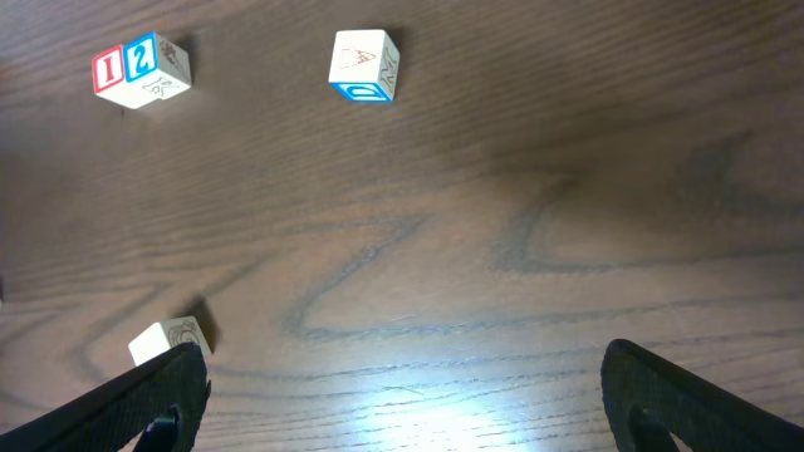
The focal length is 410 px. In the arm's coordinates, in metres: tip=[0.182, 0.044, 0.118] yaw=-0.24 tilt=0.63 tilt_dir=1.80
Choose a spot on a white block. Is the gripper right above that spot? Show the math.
White block: pixel (364, 68)
Spot straight below the gripper: (477, 318)
Offset right in the picture ≈ -0.054 m
Offset up in the picture ≈ 0.135 m
Picture right, in the arm's axes = (cos(yaw), sin(yaw)) = (cos(-0.24), sin(-0.24)) = (0.971, -0.238)
Picture up, in the arm's axes = (-sin(yaw), cos(yaw)) = (0.238, 0.971)
Move = offset right × picture right + offset up × picture up = -0.054 × (0.971, -0.238) + 0.135 × (0.238, 0.971) = (-0.020, 0.144) m
New position = tip + move = (0.182, 0.044) + (-0.020, 0.144) = (0.162, 0.188) m
Length of the move = √((-0.020)² + 0.144²) = 0.145 m
Lined up (within 0.02 m)? 0.145 ≥ 0.02, so no
